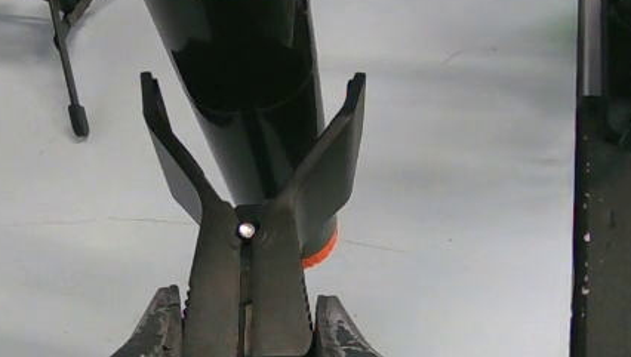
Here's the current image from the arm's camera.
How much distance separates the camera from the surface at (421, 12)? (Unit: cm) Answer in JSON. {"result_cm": 47.0}
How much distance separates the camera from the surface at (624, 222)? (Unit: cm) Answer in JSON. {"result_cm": 37.3}
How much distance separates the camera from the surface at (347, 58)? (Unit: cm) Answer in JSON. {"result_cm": 45.6}
